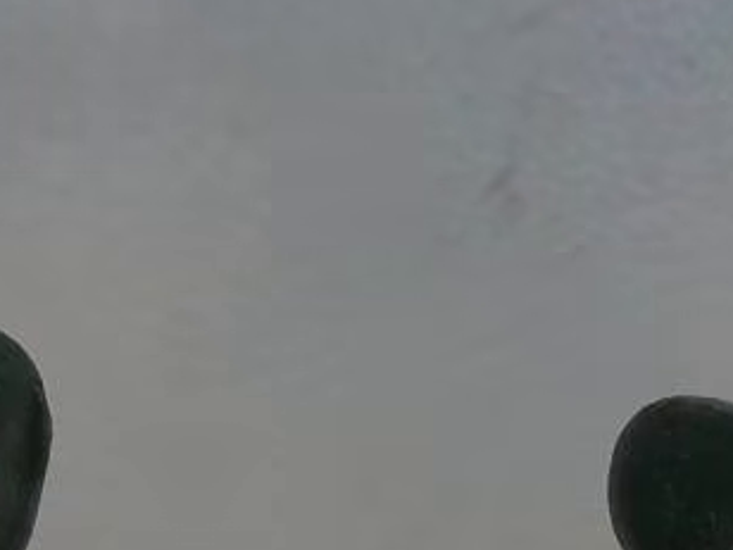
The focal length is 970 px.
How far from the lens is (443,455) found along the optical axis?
263mm

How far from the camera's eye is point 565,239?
0.237m

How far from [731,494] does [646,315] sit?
0.175 m

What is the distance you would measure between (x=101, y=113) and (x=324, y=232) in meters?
0.055

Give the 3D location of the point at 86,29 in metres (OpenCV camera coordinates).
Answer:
(-0.051, -0.045, 0.180)

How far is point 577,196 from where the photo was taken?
0.231 m

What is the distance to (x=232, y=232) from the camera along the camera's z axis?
0.210m

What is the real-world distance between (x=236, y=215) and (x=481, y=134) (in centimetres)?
5.5

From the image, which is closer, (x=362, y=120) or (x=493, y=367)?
(x=362, y=120)

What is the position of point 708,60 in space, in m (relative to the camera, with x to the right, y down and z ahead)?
(0.073, -0.045, 0.221)

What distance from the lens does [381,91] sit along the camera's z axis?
20.3cm

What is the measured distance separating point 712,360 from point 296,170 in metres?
0.134

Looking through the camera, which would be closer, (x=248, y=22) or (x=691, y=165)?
(x=248, y=22)

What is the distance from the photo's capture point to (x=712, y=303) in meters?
0.260

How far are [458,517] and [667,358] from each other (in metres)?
0.073

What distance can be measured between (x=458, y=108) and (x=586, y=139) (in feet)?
0.107

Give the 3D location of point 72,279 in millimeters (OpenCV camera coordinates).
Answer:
(-63, 1, 205)

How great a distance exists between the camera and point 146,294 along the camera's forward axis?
0.695 feet

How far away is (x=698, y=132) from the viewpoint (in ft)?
0.757

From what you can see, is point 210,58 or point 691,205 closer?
point 210,58

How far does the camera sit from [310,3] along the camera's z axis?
190 mm
